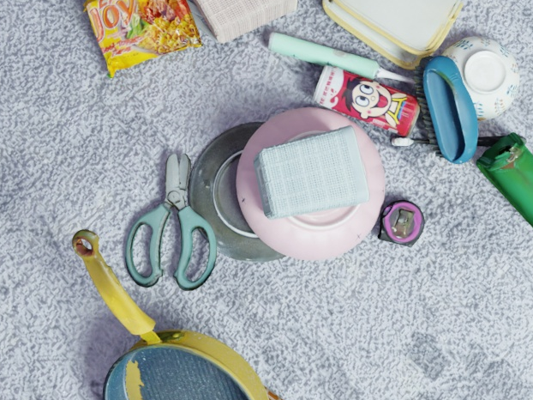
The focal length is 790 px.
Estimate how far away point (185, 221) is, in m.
0.966
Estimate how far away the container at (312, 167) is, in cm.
90.8
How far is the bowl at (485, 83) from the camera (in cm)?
102.2
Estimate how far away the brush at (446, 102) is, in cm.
97.1
